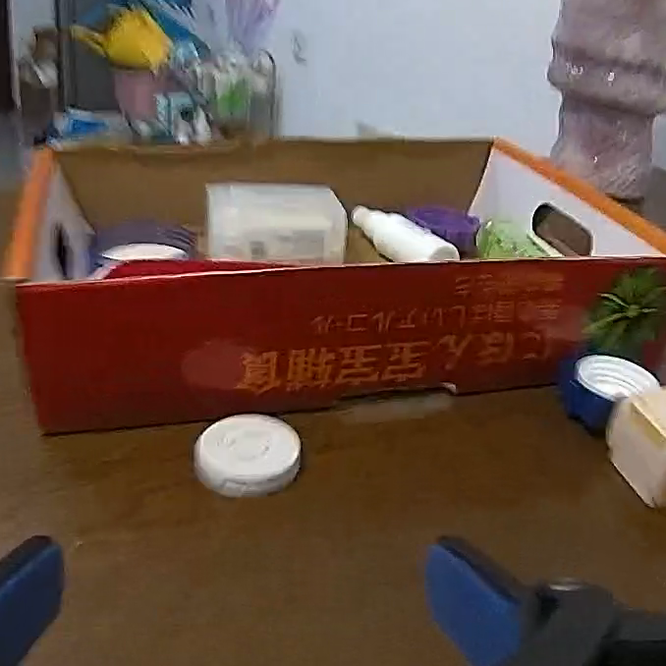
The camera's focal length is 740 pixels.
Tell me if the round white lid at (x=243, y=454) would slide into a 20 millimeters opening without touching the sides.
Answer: No
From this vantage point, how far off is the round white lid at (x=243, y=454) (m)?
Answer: 0.287 meters
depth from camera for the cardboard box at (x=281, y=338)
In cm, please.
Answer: 30.3 centimeters
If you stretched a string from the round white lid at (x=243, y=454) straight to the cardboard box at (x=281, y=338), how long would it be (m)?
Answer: 0.051 meters
